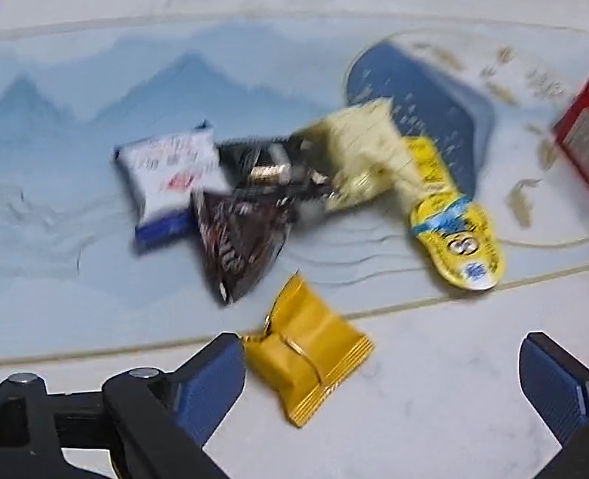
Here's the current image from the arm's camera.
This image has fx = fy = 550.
Work out whether the point at column 311, row 88 or the point at column 423, row 448 is the more distant one.
point at column 311, row 88

What's the range from the camera to the point at column 337, row 394, in meters?
0.269

At what distance from the camera does the point at column 374, row 316 appear, in meters?
0.299

distance from camera to the point at column 153, row 445, in meters?
0.078

Range to the point at column 72, row 78, in meters?
0.381

Is the gap between the camera and the point at column 532, row 137 smaller than 0.55 metres? Write 1 for yes and 0 for no.
1

How far off is the point at column 374, row 316 from the point at column 337, row 394, in meters?
0.051

